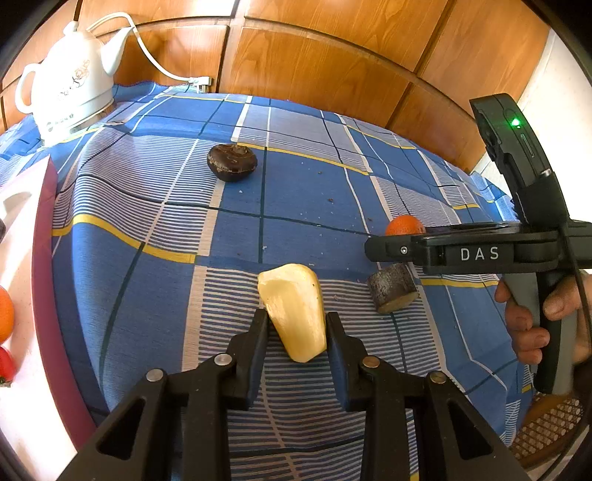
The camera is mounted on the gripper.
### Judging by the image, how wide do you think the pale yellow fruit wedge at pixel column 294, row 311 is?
about 1.0 inches

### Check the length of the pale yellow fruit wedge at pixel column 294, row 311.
about 1.8 inches

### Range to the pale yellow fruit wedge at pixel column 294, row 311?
about 4.1 inches

